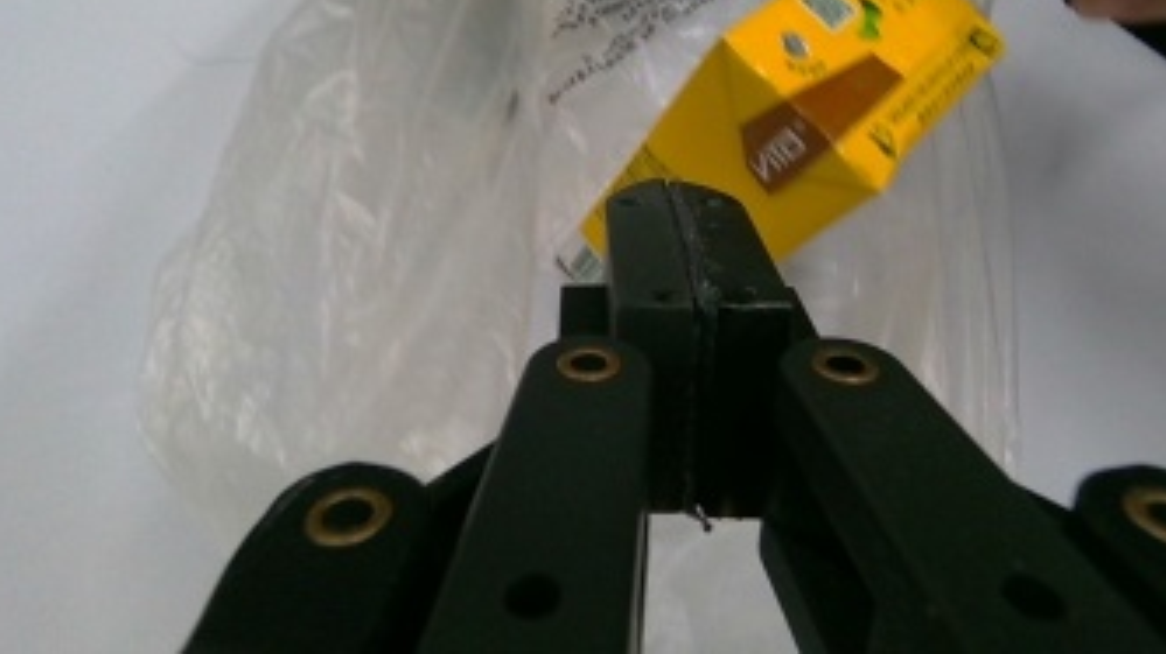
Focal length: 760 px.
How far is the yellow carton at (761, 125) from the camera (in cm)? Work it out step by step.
Physical span ≈ 3.8 cm
Endpoints: (698, 71), (854, 205)
Apparent span = √((854 - 698)² + (205 - 71)²) = 206 px
Distance = focal length × physical span / apparent span = 760 × 3.8 / 206 = 14.0 cm
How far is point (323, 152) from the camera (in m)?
0.210
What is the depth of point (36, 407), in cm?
17.4
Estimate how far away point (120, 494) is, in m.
0.172
